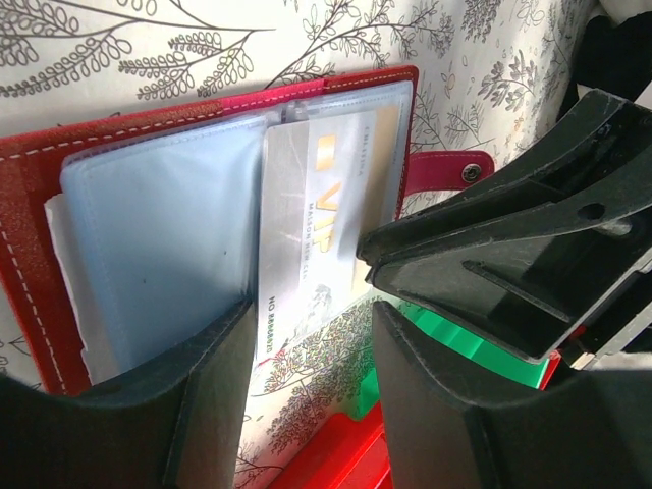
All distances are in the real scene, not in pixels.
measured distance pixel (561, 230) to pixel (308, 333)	102 mm.
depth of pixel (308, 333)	179 mm.
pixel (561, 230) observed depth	152 mm.
